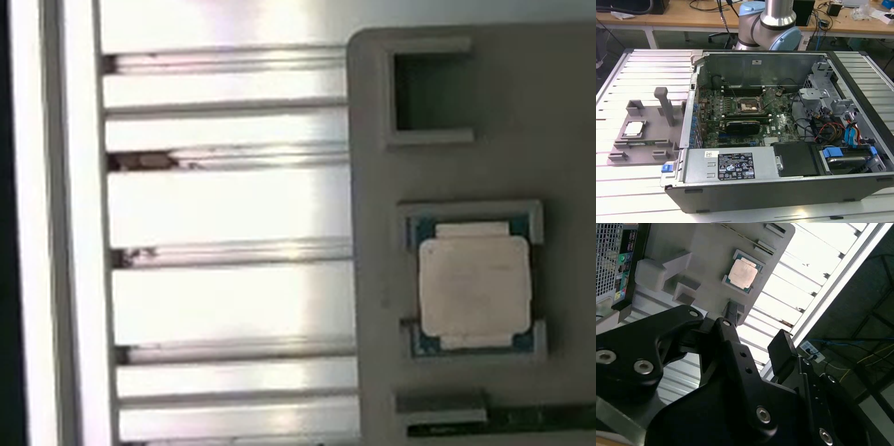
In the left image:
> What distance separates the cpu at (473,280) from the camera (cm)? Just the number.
34.9
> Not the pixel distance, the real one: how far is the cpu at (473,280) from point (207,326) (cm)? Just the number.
11.2
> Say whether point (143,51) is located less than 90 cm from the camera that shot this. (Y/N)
Y.
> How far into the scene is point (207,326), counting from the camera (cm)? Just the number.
38.6
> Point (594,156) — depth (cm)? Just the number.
35.2
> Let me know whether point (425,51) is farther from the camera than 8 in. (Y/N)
Y.
